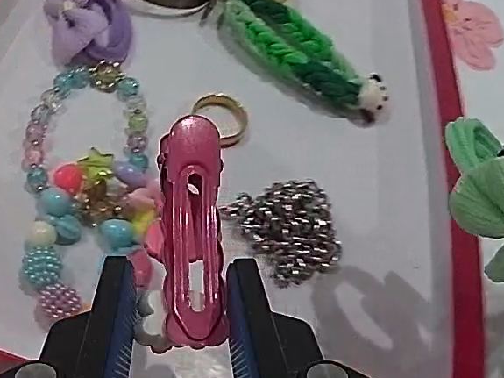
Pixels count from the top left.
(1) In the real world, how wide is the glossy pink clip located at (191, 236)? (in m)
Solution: 0.014 metres
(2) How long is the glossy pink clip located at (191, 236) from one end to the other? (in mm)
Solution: 56 millimetres
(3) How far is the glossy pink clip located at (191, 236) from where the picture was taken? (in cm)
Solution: 12.6 centimetres
